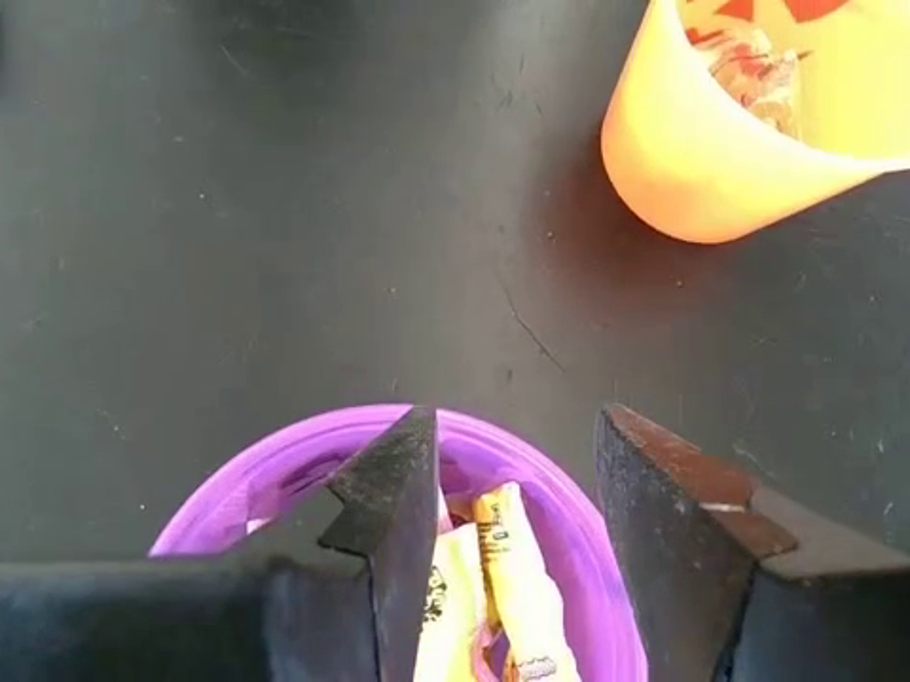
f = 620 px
In which direction, rightward or leftward from the camera, would a sideways sweep of the purple cup located at column 486, row 457 bring it into contact with the orange pumpkin-faced cup located at column 903, row 57?
Options: leftward | rightward
rightward
When the gripper slides sideways to push the orange pumpkin-faced cup located at column 903, row 57, which side of the gripper trails, left or right, from the camera's view?
Options: right | left
left
Suppose you tipped the photo onto its side so its top edge faced right. Which of the orange pumpkin-faced cup located at column 903, row 57 or the purple cup located at column 486, row 457 would sit nearer the left edge?
Options: the orange pumpkin-faced cup | the purple cup
the purple cup
